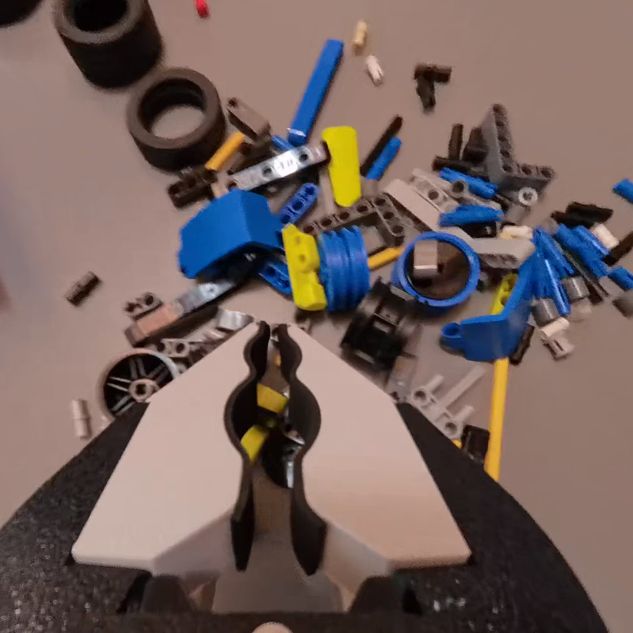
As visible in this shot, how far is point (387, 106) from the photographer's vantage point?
20.6cm

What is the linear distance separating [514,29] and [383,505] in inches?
9.28

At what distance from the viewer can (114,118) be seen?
0.20m

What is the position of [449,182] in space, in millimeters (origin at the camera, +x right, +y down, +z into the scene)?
(55, -55, 191)

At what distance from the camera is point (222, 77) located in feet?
0.69

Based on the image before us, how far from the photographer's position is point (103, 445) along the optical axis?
0.08m

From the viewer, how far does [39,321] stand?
16.8 cm

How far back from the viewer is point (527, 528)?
69 mm

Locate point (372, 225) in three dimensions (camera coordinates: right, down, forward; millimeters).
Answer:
(23, -37, 185)

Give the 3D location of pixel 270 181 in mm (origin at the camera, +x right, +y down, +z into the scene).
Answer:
(-21, -57, 184)

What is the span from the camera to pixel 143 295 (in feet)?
0.55

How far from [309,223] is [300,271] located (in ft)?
0.08

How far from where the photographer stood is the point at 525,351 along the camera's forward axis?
0.17m

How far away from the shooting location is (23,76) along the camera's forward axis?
0.21 m

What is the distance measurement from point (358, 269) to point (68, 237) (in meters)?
0.13

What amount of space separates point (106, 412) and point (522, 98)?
0.735 ft

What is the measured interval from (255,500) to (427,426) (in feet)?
0.29
